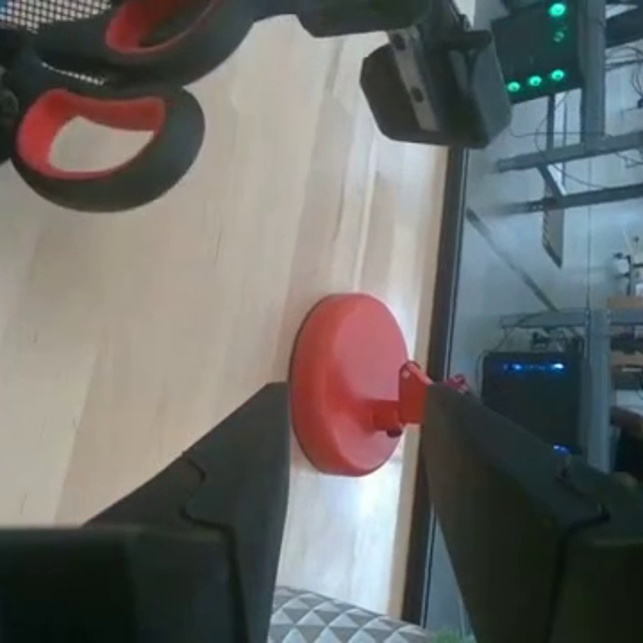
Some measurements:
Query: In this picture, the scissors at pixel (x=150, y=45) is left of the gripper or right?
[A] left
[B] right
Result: A
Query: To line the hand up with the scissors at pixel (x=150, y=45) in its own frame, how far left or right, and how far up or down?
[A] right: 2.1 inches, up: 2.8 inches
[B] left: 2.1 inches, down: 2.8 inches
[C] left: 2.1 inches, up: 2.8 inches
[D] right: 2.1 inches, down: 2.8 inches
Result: C
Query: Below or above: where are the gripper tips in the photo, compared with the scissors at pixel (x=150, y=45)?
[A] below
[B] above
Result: A
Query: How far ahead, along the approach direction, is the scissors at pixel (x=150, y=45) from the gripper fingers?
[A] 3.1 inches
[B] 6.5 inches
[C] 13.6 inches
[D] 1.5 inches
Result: A
